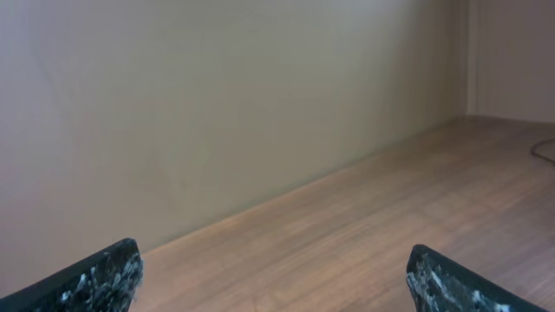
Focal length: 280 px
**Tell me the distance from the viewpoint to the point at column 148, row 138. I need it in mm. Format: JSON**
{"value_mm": 618}

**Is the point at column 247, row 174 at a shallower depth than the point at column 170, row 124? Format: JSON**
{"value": false}

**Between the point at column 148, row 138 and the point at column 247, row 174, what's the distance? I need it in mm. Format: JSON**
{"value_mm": 252}

